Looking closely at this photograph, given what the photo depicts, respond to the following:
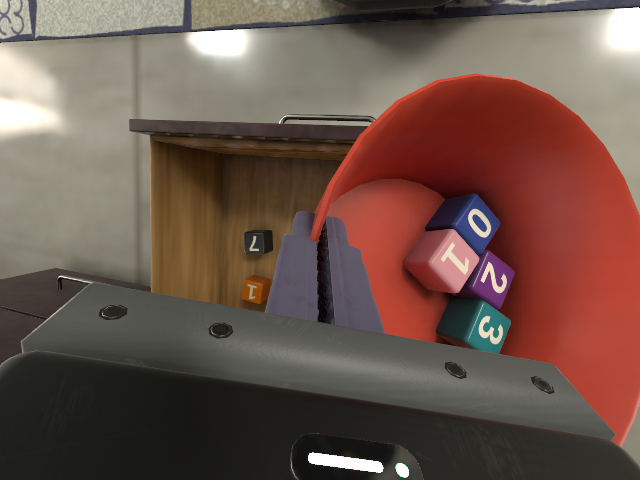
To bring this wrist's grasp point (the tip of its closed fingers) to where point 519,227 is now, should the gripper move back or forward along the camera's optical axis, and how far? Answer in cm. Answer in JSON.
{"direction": "forward", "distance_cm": 10.6}

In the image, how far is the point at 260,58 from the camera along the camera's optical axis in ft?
2.07

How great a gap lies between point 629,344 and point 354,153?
0.25 m

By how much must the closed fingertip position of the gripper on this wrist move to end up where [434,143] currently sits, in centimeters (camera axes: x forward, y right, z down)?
(6.3, 8.8, -6.9)

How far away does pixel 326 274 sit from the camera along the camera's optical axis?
5.18 inches

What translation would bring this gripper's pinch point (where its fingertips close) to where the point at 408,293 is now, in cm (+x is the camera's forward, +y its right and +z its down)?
(11.3, 8.2, 5.2)

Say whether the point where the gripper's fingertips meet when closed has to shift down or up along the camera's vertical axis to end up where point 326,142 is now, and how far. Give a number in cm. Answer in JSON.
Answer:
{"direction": "up", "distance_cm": 11.2}

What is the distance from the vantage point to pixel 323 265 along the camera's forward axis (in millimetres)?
143

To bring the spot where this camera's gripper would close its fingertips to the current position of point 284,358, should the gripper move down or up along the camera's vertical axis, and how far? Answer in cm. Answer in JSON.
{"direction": "down", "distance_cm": 2.6}

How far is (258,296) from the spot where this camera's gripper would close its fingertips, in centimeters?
44.0

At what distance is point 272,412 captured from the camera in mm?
52

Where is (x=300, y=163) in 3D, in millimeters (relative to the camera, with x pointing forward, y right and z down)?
(583, -34, -134)

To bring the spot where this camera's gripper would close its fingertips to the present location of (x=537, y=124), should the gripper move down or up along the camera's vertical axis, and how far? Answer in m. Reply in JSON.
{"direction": "up", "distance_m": 0.075}

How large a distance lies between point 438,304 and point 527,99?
18.1cm

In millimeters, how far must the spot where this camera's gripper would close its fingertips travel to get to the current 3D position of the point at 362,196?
114

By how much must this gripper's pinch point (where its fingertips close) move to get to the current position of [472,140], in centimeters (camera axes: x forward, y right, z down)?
(6.1, 11.6, -7.1)

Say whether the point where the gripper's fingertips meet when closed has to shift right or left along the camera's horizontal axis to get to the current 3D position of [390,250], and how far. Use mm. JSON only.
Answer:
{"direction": "right", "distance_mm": 65}

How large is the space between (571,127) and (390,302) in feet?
0.59

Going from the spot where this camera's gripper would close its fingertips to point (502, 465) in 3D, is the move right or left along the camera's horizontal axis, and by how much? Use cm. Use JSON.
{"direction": "right", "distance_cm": 3.1}

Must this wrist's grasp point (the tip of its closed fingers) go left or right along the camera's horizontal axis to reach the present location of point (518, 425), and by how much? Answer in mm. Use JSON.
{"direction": "right", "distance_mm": 39}
